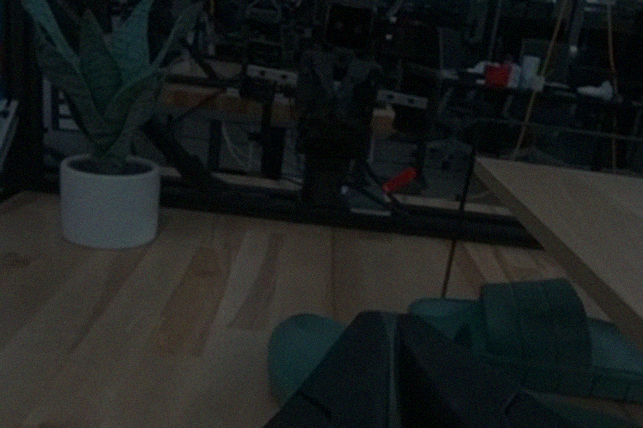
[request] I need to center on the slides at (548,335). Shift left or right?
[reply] right
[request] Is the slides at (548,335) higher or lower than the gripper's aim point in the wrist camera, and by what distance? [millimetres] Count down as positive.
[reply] 178
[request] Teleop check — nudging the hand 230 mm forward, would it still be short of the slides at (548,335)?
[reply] Yes.
